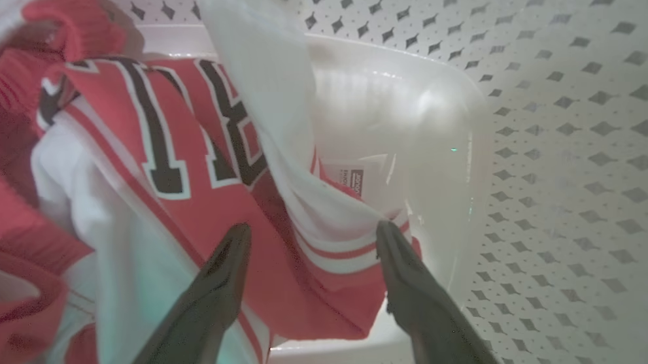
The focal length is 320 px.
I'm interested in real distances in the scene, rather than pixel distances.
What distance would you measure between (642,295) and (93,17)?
0.227 metres

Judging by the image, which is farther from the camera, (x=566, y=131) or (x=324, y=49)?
(x=324, y=49)

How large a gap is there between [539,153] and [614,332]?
0.076 metres

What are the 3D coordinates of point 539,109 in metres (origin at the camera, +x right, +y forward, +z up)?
(0.089, 0.133, 0.030)

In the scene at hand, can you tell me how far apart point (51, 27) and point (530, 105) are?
0.195m

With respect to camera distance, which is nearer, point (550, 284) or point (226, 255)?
point (226, 255)

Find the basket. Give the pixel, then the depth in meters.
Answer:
(560,129), 0.129 meters

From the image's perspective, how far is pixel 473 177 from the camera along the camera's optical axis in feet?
0.607

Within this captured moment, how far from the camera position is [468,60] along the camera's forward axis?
0.137m

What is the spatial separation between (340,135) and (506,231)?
4.06 inches

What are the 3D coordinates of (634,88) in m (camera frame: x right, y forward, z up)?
(0.096, 0.097, 0.029)

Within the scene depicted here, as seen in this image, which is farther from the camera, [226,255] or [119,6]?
[119,6]

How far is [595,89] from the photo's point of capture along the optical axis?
0.107 meters

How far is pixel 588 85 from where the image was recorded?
0.109 m

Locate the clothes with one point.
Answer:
[168, 162]

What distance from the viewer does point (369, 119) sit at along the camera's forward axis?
19.3 cm

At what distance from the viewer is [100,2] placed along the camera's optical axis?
0.387 ft

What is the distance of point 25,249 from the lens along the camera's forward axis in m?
0.112

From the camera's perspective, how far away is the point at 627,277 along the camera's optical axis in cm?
11.3
